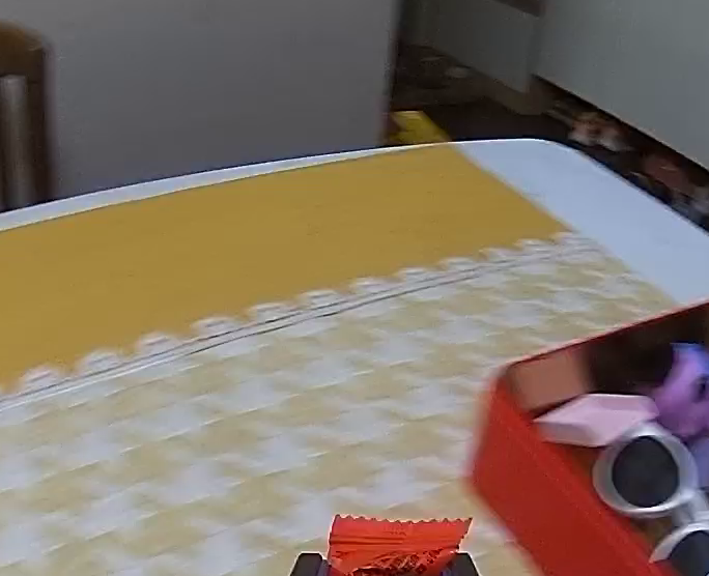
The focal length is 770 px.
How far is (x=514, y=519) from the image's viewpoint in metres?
0.337

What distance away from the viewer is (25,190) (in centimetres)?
104.6

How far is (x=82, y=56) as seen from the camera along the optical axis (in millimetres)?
1154

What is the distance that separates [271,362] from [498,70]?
2.743m

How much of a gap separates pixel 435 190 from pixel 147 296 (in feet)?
0.851

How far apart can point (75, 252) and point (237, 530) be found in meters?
0.258

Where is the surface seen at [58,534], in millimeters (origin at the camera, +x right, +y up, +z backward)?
(-136, -108, -322)

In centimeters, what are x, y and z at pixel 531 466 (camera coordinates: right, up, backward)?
(7.5, -7.5, -31.7)

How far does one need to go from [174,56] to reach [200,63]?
0.168 ft

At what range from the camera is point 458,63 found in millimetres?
3073

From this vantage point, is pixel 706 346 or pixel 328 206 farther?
pixel 328 206

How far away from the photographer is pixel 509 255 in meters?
0.550

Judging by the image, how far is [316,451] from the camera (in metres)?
0.380

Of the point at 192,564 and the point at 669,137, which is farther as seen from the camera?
the point at 669,137

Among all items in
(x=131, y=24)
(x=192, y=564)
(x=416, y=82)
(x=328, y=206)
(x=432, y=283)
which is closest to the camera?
(x=192, y=564)

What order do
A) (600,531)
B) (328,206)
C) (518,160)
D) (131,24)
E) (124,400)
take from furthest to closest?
1. (131,24)
2. (518,160)
3. (328,206)
4. (124,400)
5. (600,531)

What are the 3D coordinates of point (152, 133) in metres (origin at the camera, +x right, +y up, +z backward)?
(-0.346, 0.272, -1.295)

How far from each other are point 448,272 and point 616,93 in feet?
7.269

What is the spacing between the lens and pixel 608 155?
2584 millimetres

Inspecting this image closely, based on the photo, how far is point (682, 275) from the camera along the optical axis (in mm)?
566

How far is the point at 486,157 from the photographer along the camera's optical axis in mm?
687

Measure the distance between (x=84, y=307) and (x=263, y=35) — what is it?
3.166 ft
